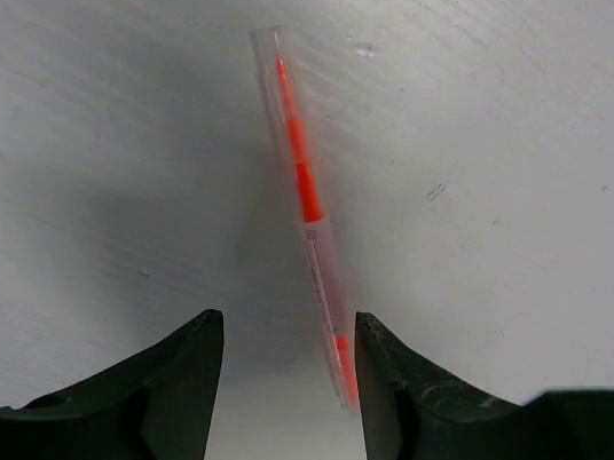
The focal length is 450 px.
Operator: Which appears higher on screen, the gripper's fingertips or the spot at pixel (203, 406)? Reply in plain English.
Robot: In the frame, the gripper's fingertips appear higher than the spot at pixel (203, 406).
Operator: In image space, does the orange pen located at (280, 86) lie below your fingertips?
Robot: No.
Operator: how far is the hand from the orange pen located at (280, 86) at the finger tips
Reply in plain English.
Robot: Distance is 72 mm.
